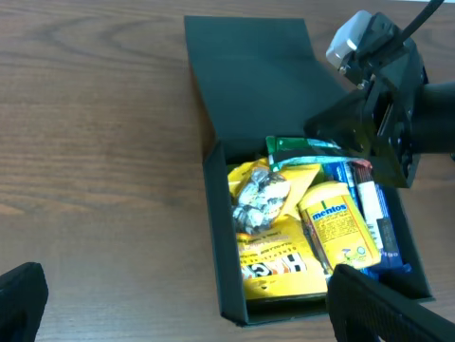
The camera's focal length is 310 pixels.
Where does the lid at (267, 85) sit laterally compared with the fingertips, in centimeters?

My estimate is 10.9 centimeters right.

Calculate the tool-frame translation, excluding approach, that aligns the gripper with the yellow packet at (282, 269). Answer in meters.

Move the gripper 0.097 meters right and 0.149 meters down.

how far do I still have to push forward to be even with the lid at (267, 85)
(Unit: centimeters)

Around 34.3 centimeters forward.

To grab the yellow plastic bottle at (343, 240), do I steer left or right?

Going by the photo, right.

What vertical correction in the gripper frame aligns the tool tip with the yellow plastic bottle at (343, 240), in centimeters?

The gripper should go 12.5 centimeters down.

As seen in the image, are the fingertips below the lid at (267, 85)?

Yes.

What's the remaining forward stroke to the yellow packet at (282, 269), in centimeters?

About 16.1 centimeters along the axis.

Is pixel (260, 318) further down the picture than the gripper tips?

Yes.

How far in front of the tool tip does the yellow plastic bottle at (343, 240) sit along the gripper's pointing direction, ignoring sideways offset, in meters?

0.175 meters from the fingertips.

